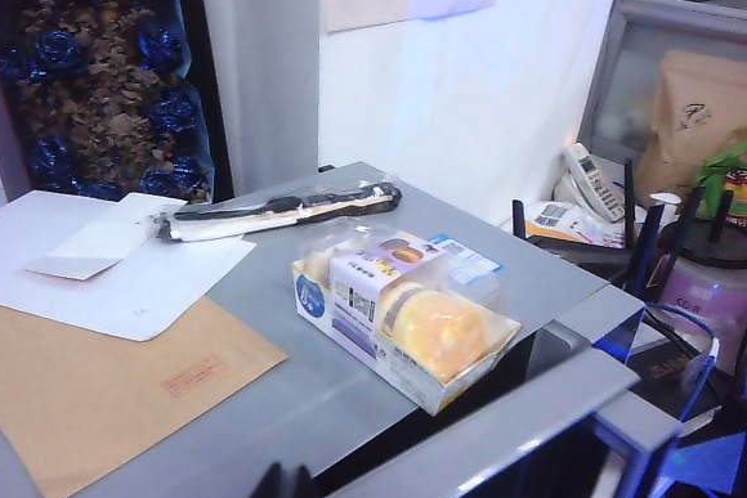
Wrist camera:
Report the depth value at the brown envelope near (92, 385).
roughly 32.9 cm
Quick one: lateral offset from the jaws to the brown envelope near (92, 385)?
left by 13.5 cm
